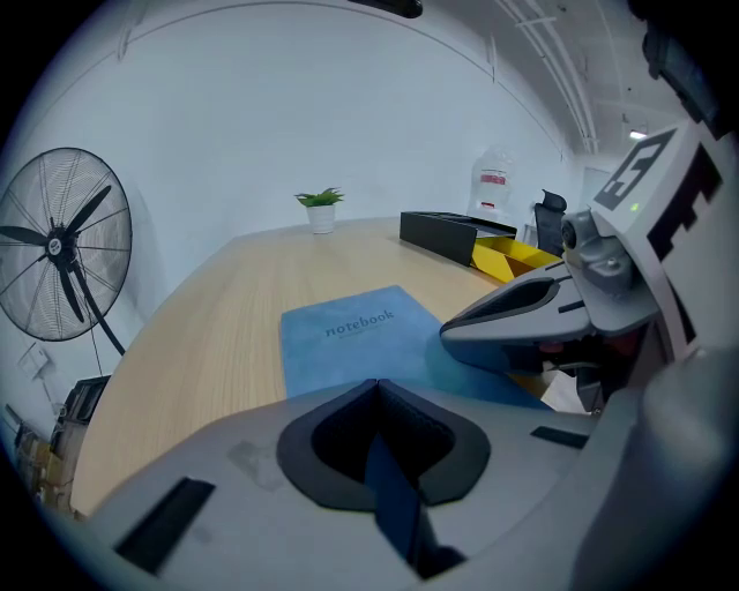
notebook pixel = (346, 334)
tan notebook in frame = no
